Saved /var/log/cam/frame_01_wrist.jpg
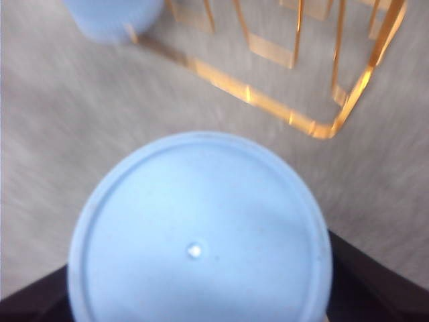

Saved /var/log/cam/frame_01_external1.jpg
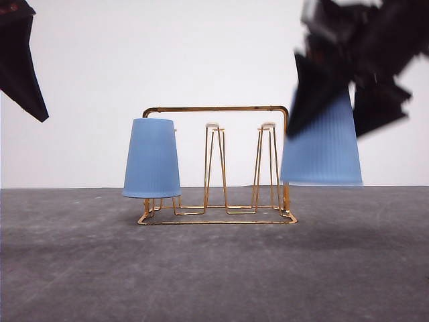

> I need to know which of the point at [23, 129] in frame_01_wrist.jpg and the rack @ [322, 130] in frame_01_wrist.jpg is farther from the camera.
The point at [23, 129] in frame_01_wrist.jpg
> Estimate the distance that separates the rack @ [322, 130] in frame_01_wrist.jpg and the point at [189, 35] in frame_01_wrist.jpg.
0.154 metres
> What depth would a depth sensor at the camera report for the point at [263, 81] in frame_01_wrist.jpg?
0.262 metres
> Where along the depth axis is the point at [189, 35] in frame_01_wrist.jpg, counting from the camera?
0.289 metres
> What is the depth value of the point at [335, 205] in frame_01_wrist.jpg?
0.226 metres
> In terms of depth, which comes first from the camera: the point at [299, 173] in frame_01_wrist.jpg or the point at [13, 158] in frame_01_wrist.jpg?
The point at [299, 173] in frame_01_wrist.jpg
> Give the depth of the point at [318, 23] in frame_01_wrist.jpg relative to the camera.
0.265 metres
